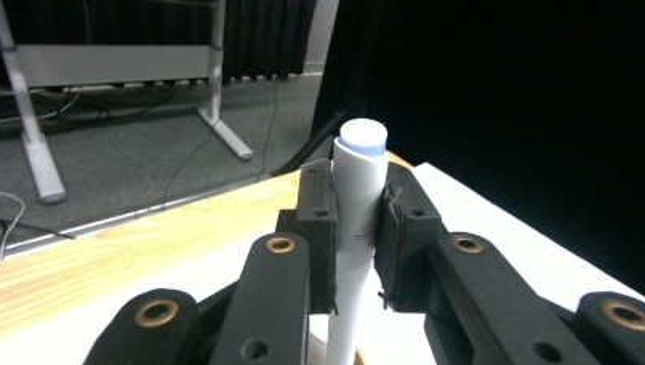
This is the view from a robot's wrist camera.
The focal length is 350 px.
- The spot at pixel (503,71) or the spot at pixel (186,216): which one is nearer the camera?
- the spot at pixel (186,216)
- Tell me the distance between the camera and the spot at pixel (565,352).
- 4.6 centimetres
- How far does the camera sit from the spot at pixel (357,159)?
- 8.4 centimetres
- The spot at pixel (268,63) — depth?
- 239.8 centimetres
- Depth to the spot at pixel (436,295), please.
- 7.6 centimetres
- Guess how far the spot at pixel (636,274) is from the lens.
- 92.3 centimetres
